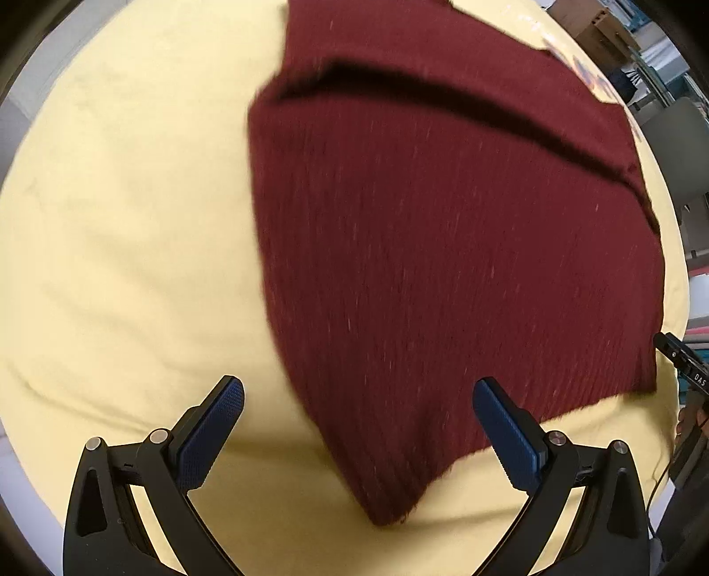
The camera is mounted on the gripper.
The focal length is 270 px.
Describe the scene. A dark red ribbed garment is spread on a pale yellow cloth, with a fold across its upper part. Two black gripper fingers with blue pads reach in from the bottom. Part of a cluttered room shows at the upper right, and another dark device is at the right edge.
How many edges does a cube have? A cube has 12 edges.
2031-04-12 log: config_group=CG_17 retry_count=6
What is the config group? The config group is CG_17.
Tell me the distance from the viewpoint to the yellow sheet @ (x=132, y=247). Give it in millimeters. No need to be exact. 102
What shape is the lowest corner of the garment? A blunt, tapered point.
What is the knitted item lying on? It is lying on a pale yellow cloth.
